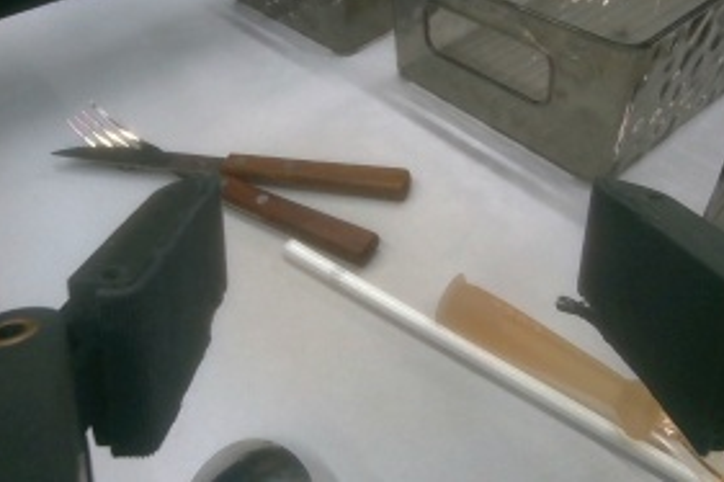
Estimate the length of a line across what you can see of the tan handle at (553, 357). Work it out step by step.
Real span ≈ 1.7 cm
Endpoints: (542, 377), (565, 337)
Apparent span = √((565 − 542)² + (377 − 337)²) = 46 px
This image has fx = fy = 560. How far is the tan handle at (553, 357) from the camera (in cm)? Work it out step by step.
Distance = focal length × real span / apparent span = 560 × 1.7 / 46 = 20.7 cm
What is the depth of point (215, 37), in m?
0.422
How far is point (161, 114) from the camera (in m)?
0.352
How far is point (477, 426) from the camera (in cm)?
19.1
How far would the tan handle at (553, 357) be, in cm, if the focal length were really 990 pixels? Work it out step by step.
Distance = focal length × real span / apparent span = 990 × 1.7 / 46 = 36.6 cm
